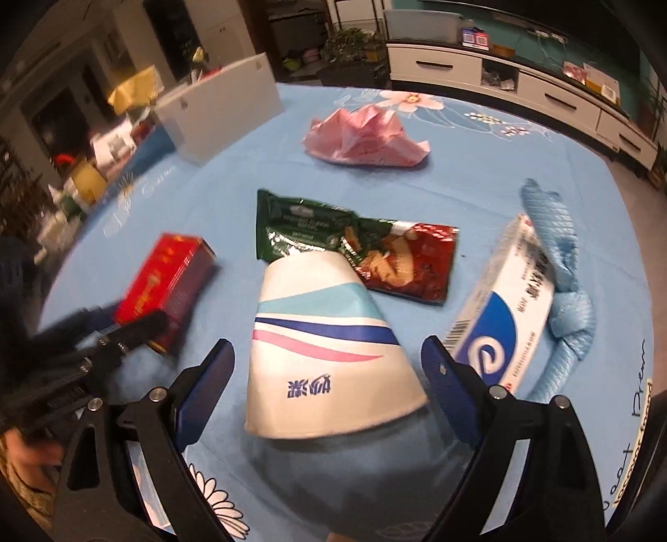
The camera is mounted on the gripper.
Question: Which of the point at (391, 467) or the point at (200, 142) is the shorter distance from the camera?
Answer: the point at (391, 467)

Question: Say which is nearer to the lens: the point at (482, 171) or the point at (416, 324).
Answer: the point at (416, 324)

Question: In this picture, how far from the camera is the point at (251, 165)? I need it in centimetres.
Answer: 28.7cm

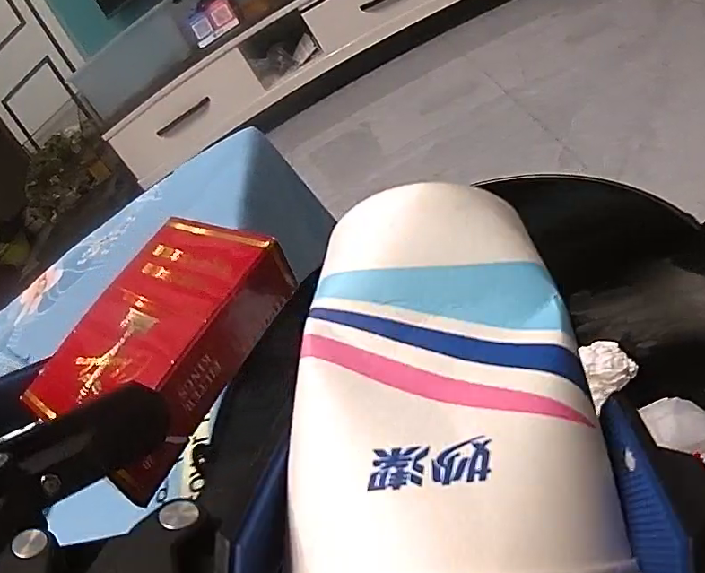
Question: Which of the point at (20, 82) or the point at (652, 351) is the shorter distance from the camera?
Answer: the point at (652, 351)

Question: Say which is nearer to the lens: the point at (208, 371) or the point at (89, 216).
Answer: the point at (208, 371)

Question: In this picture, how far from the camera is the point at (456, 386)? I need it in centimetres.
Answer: 9.4cm

